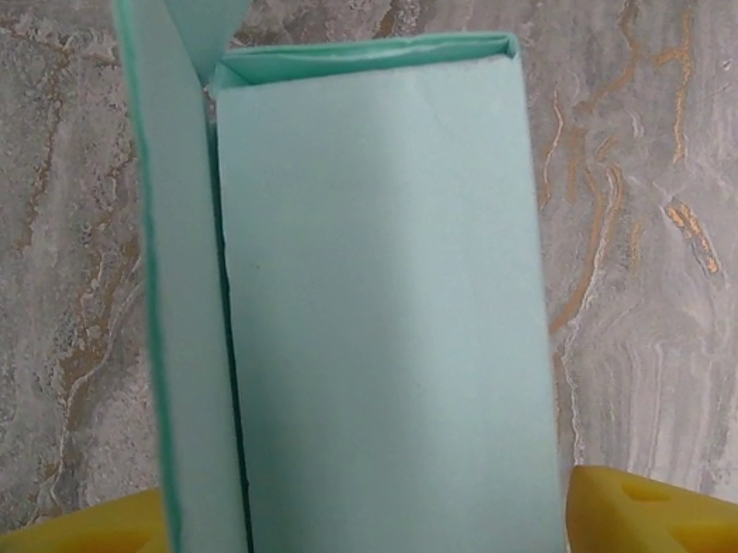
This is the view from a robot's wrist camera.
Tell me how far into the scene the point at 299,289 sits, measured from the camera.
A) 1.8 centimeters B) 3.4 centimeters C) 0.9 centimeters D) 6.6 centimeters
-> D)
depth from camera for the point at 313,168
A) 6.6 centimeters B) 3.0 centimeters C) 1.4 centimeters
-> A)
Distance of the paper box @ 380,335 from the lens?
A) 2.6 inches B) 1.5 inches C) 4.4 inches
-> A)
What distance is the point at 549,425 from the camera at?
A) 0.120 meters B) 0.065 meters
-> B)
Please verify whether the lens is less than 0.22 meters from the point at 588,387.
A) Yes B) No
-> A)
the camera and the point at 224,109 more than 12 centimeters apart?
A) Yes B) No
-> B)
